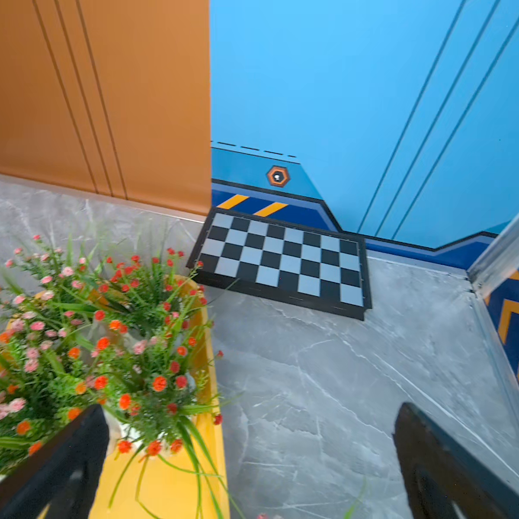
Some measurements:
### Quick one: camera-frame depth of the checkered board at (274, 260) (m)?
0.522 m.

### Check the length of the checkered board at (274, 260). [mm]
312 mm.

